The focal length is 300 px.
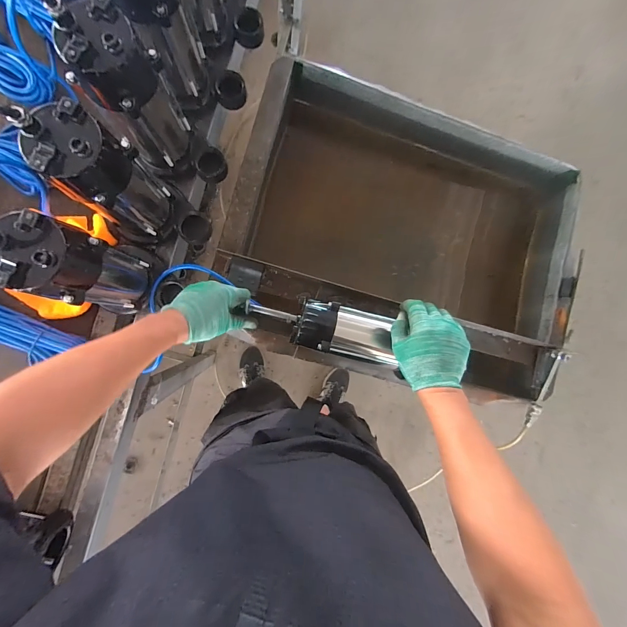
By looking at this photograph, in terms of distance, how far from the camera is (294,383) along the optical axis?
52.79 inches

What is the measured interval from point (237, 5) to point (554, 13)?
1884mm

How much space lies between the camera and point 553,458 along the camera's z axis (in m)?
1.54

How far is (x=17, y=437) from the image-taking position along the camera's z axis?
26.6 centimetres

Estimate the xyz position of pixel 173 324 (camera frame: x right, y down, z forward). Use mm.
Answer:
(-192, 15, 417)

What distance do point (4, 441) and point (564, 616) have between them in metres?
0.51

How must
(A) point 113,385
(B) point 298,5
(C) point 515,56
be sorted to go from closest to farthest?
(A) point 113,385, (B) point 298,5, (C) point 515,56

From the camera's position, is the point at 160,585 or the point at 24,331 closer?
the point at 160,585

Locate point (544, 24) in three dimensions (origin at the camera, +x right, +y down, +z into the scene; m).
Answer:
(1.169, -1.462, 1.537)

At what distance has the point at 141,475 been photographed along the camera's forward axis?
1.22m

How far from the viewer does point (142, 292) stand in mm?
516

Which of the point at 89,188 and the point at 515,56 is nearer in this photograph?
the point at 89,188

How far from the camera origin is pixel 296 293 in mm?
595

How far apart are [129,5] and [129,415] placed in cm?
59.7

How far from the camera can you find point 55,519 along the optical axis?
0.49 m

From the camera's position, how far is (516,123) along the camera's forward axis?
1647 mm

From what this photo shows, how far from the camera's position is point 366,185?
2.664ft

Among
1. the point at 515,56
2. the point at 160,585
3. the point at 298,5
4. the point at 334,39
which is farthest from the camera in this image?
the point at 515,56

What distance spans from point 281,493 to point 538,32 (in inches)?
93.04

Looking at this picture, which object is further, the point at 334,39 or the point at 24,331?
the point at 334,39

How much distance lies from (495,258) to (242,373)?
3.379 ft

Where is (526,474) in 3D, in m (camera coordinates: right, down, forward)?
(1.094, 0.826, 1.559)

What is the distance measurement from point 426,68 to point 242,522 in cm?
196.1
